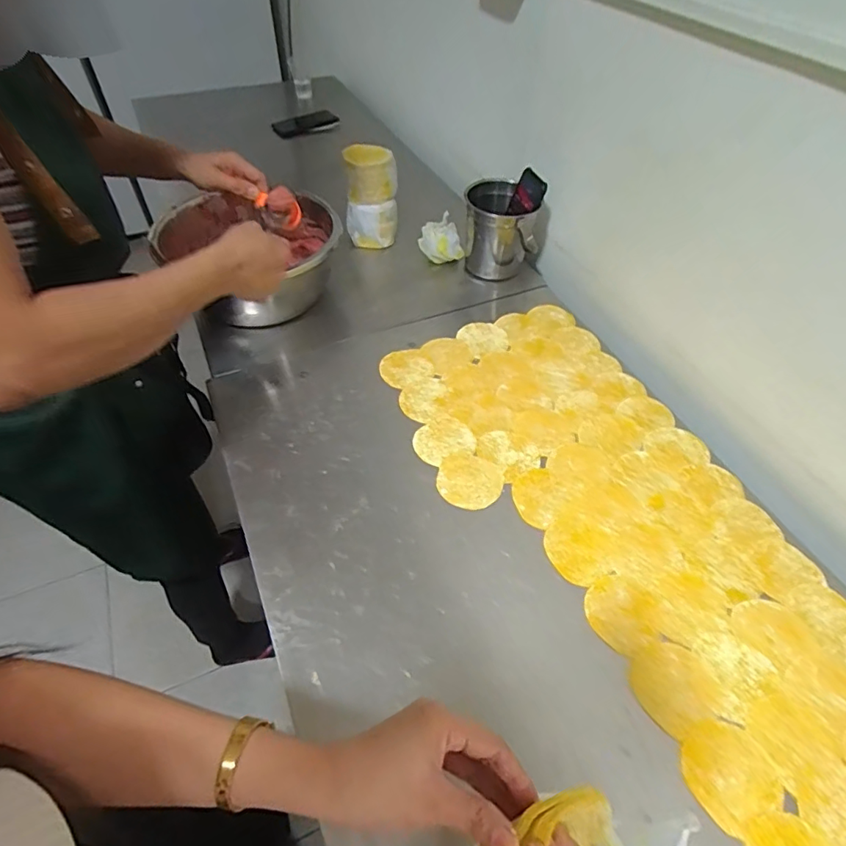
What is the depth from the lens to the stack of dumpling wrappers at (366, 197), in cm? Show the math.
Edge pixels: (368, 144), (374, 250)
Real span parallel to the image plane ≈ 20.3 cm
Apparent span = √((374 - 368)² + (250 - 144)²) = 106 px
Focal length ≈ 510 px
Distance from the camera = focal length × real span / apparent span = 510 × 20.3 / 106 = 97.7 cm
